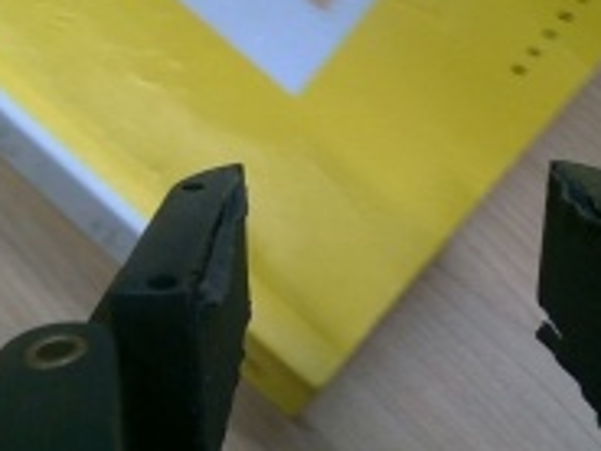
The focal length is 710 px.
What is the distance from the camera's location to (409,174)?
0.137 meters

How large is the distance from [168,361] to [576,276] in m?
0.046

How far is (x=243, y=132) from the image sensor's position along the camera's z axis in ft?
0.467

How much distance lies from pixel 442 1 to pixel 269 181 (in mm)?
49

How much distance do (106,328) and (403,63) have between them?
8.9 cm

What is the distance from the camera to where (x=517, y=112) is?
13.1 centimetres

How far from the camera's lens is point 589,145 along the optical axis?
18.6cm

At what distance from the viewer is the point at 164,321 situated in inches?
2.69

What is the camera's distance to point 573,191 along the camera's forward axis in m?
0.081

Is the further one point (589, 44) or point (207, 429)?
point (589, 44)

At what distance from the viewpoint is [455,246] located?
165mm

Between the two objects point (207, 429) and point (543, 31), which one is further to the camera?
point (543, 31)

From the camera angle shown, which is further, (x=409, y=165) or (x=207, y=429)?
(x=409, y=165)

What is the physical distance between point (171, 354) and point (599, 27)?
0.099 meters

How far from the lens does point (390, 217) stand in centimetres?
13.7

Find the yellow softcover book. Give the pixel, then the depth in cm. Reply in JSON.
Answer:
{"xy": [413, 21], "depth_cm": 13.5}

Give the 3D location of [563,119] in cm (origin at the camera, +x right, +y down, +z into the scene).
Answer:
(7.2, -2.9, 19.0)

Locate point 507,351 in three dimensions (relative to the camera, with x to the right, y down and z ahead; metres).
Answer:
(0.045, 0.027, 0.154)
